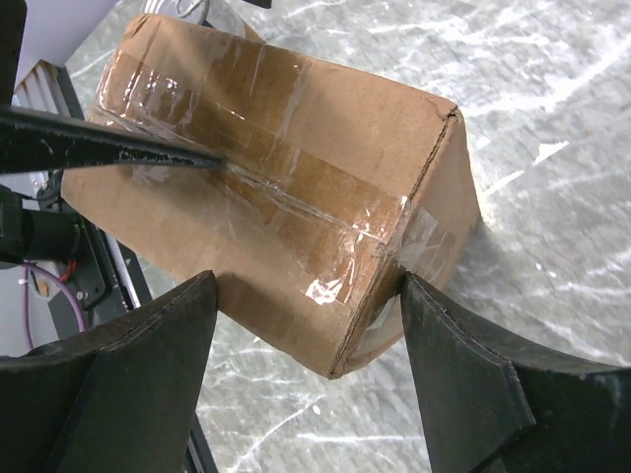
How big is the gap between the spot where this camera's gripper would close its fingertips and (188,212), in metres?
0.057

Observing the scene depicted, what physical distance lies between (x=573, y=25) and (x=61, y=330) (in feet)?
2.122

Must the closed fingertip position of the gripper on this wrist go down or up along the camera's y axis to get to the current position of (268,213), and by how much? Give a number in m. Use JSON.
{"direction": "up", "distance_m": 0.026}

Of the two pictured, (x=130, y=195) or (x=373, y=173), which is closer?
(x=373, y=173)

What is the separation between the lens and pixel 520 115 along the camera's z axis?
0.310m

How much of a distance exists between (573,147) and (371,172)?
0.805 ft

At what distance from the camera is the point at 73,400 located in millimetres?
64

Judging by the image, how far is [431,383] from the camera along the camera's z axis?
0.356 ft

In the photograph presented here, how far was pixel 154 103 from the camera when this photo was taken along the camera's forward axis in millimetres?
173

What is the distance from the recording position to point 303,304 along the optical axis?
13.2 centimetres

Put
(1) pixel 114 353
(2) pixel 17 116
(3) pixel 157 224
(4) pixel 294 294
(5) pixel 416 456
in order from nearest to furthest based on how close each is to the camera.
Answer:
1. (1) pixel 114 353
2. (2) pixel 17 116
3. (4) pixel 294 294
4. (3) pixel 157 224
5. (5) pixel 416 456

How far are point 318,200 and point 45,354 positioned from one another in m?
0.087

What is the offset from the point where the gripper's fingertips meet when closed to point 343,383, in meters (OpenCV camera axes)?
(0.024, 0.116, 0.198)

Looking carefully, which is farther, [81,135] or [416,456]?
[416,456]

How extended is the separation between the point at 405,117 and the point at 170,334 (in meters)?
0.095

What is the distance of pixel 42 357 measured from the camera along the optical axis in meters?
0.069

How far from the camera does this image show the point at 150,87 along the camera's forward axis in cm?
17.5

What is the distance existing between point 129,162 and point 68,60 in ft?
1.953

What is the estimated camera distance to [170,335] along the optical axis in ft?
0.335

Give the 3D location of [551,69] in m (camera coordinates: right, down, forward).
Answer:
(0.181, -0.130, 0.303)

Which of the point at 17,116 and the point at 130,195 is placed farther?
the point at 130,195

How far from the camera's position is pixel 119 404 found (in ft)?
0.256

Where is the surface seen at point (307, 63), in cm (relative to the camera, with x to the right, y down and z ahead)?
(-0.6, -6.2, 14.1)

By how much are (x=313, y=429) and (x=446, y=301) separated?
0.294m

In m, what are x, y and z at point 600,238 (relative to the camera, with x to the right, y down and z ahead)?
(0.203, 0.003, 0.279)

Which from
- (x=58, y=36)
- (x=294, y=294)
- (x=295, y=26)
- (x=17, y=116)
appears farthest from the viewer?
(x=58, y=36)

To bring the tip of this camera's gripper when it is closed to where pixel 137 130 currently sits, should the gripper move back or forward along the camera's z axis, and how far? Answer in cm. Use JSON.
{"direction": "forward", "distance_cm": 2.6}
